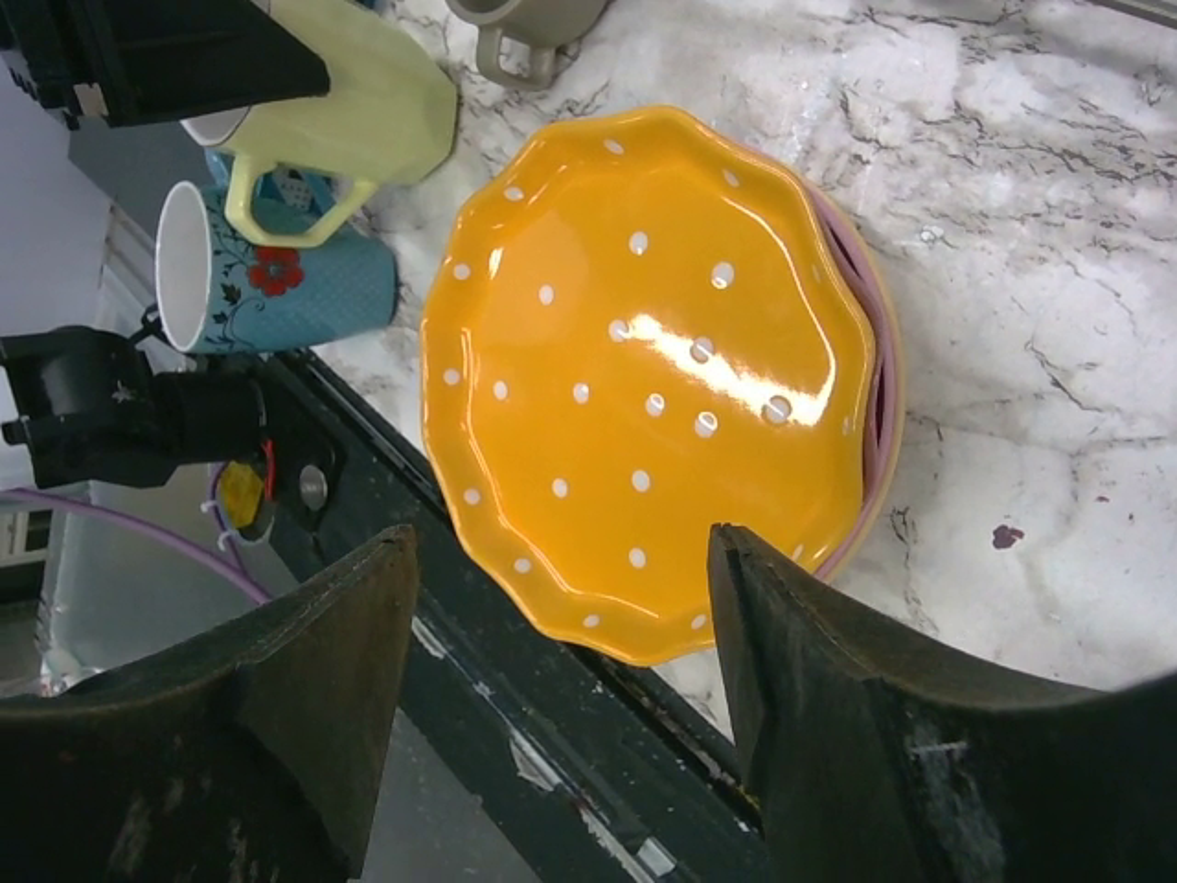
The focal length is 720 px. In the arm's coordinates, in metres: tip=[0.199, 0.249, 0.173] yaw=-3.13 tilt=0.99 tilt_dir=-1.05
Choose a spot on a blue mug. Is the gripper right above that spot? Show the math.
Blue mug: at (234, 295)
Where the gripper would land: (779, 490)
Gap right in the picture ≈ -0.236 m
Gap up in the picture ≈ 0.083 m
Picture right, in the arm's axes = (cos(yaw), sin(yaw)) = (cos(-3.13), sin(-3.13)) = (-1.000, -0.012)
Picture up, in the arm's axes = (-sin(yaw), cos(yaw)) = (0.012, -1.000)
Move = gap right × picture right + gap up × picture up = -0.236 × (-1.000, -0.012) + 0.083 × (0.012, -1.000) = (0.237, -0.080) m
Goal = tip + move = (0.199, 0.249) + (0.237, -0.080) = (0.436, 0.169) m
Length of the move = √(0.237² + (-0.080)²) = 0.250 m
Lined up (within 0.02 m)? 0.250 ≥ 0.02, so no
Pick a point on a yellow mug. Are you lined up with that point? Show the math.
Yellow mug: at (377, 129)
Where the gripper would land: (779, 490)
Gap right in the picture ≈ -0.184 m
Gap up in the picture ≈ 0.157 m
Picture right, in the arm's axes = (cos(yaw), sin(yaw)) = (cos(-3.13), sin(-3.13)) = (-1.000, -0.012)
Picture up, in the arm's axes = (-sin(yaw), cos(yaw)) = (0.012, -1.000)
Move = gap right × picture right + gap up × picture up = -0.184 × (-1.000, -0.012) + 0.157 × (0.012, -1.000) = (0.186, -0.155) m
Goal = tip + move = (0.199, 0.249) + (0.186, -0.155) = (0.385, 0.094) m
Length of the move = √(0.186² + (-0.155)²) = 0.242 m
Lined up (within 0.02 m)? 0.242 ≥ 0.02, so no
